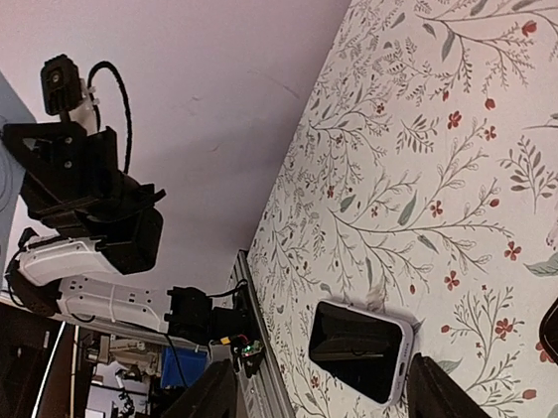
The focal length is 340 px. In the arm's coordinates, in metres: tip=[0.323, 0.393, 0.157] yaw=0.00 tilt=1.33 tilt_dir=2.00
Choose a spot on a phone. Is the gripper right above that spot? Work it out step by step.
Phone: pixel (361, 347)
Going straight down, the gripper lands at: (536, 366)
Error right in the picture: about -0.150 m
Error up in the picture: about 0.053 m
Picture right, in the arm's axes = (cos(yaw), sin(yaw)) = (cos(0.00), sin(0.00)) = (1.000, 0.000)
Picture up, in the arm's axes = (-sin(yaw), cos(yaw)) = (0.000, 1.000)
Move = error right * picture right + error up * picture up = -0.150 * (1.000, 0.000) + 0.053 * (0.000, 1.000) = (-0.150, 0.053) m
New position = tip + move = (0.323, 0.393) + (-0.150, 0.053) = (0.173, 0.446) m
Length of the move = sqrt((-0.150)^2 + 0.053^2) = 0.159 m
Lined up (within 0.02 m)? 0.159 >= 0.02, so no
